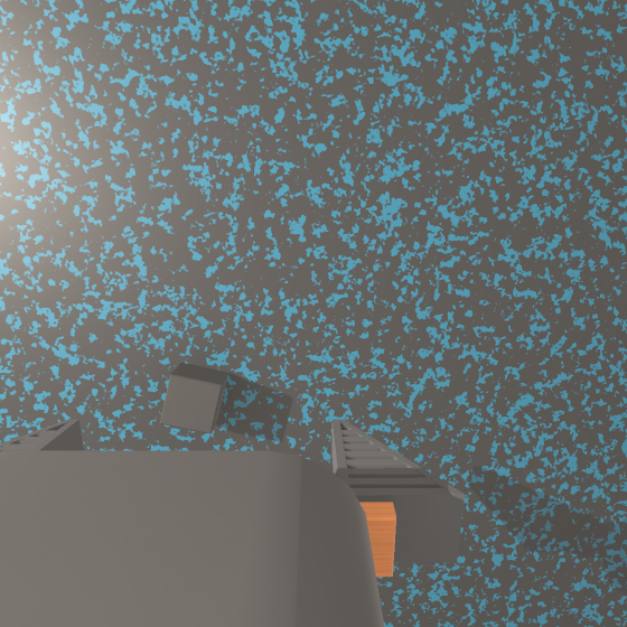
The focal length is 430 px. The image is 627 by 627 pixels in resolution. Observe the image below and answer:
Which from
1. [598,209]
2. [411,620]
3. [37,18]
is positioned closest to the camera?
[37,18]

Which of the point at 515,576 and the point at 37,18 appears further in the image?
the point at 515,576

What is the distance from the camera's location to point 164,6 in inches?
9.80

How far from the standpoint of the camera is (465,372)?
0.289 metres

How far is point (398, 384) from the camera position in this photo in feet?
0.941

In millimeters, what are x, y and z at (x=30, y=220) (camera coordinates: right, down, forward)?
(-168, -56, 257)

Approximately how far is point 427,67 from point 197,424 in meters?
0.254

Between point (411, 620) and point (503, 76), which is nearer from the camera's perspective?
point (503, 76)

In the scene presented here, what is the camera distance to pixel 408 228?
0.275m

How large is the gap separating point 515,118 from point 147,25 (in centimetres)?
22.8

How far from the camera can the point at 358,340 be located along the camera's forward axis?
0.923 feet

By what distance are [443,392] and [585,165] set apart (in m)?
0.172

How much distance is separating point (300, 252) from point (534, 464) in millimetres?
218

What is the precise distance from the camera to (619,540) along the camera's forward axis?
0.313 meters

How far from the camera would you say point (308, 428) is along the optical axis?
0.286 metres

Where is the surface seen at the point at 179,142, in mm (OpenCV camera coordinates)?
(-80, -102, 258)

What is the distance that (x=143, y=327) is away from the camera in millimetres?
270
